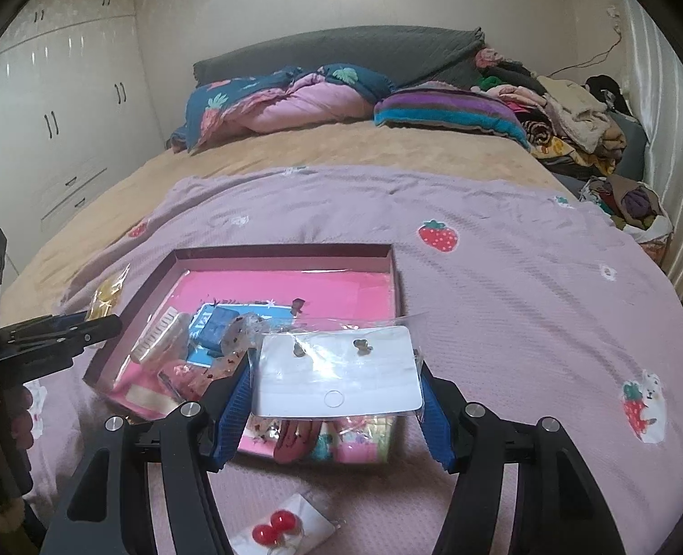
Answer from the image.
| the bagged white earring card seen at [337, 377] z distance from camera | 10.0 centimetres |
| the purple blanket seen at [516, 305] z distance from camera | 25.5 centimetres |
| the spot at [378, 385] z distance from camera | 9.7 centimetres |
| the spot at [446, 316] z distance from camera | 26.1 centimetres |
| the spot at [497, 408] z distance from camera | 18.0 centimetres |
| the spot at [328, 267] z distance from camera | 32.9 centimetres |
